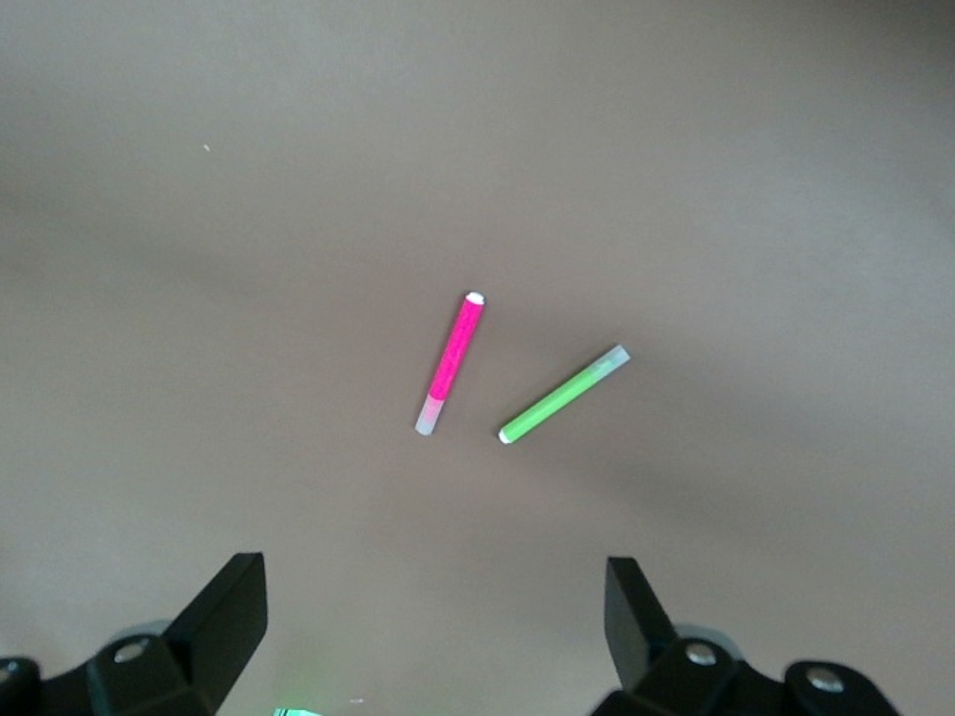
If a robot told to pick up whichever of the green pen seen at (x=615, y=357) or the magenta-pink pen seen at (x=469, y=313) is on the right grabbed the wrong one, which did it grab?
a. the magenta-pink pen
b. the green pen
=> a.
Would shifting the gripper to the left, as the camera sees it, shrink its sideways misalignment with the green pen seen at (x=615, y=357)?
a. yes
b. no
=> b.
